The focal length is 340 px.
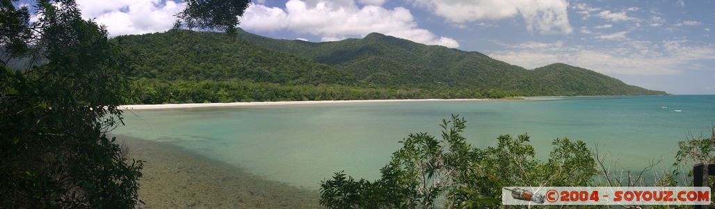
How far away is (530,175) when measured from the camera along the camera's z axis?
4.48 meters

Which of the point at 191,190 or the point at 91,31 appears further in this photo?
the point at 191,190

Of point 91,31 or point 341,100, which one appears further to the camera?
point 341,100

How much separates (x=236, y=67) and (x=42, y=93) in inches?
2791

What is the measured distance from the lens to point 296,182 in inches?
349

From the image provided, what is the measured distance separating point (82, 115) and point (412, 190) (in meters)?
3.30

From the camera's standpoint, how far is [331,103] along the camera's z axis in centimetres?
6156

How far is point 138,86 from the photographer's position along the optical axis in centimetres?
382

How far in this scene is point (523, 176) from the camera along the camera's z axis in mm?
4523

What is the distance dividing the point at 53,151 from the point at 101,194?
0.54 meters

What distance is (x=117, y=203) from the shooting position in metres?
3.16

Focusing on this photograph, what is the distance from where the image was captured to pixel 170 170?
9.55m

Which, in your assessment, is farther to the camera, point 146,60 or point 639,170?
point 146,60

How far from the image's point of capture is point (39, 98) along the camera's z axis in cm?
258

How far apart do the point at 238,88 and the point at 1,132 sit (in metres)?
55.2

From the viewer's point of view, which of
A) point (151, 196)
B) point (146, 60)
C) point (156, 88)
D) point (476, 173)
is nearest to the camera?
point (476, 173)

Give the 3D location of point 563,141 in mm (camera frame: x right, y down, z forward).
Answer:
(2989, 539, 4879)

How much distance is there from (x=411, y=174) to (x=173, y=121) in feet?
85.3

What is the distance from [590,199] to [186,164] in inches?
414

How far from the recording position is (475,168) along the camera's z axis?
13.3ft

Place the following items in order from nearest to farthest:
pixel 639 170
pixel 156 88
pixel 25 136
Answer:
1. pixel 25 136
2. pixel 639 170
3. pixel 156 88

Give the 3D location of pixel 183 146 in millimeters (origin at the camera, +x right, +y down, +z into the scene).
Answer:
(-7491, 1817, 14531)

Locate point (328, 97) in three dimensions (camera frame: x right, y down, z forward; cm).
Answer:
(-574, -145, 6694)
